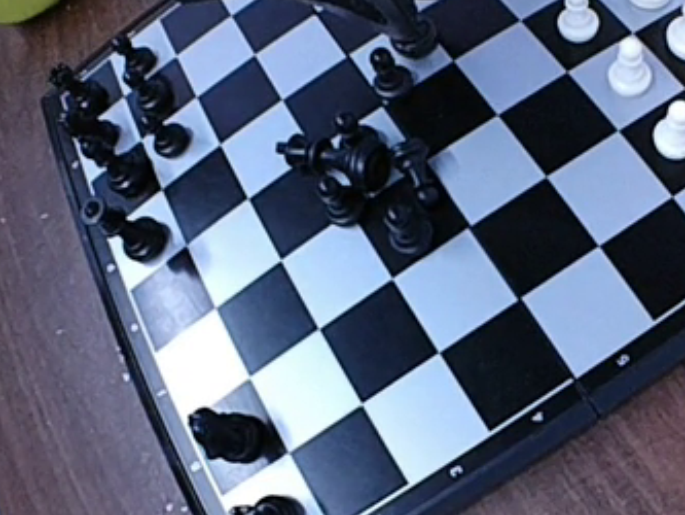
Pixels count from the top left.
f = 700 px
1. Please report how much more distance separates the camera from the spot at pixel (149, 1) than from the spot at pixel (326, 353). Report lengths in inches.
My estimate is 4.8 in.
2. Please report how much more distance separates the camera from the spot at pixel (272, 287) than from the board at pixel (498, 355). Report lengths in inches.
My estimate is 1.5 in.
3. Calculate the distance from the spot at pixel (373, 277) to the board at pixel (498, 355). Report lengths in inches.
About 2.1 in, straight-line.
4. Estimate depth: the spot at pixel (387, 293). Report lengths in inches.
Its depth is about 9.5 in.
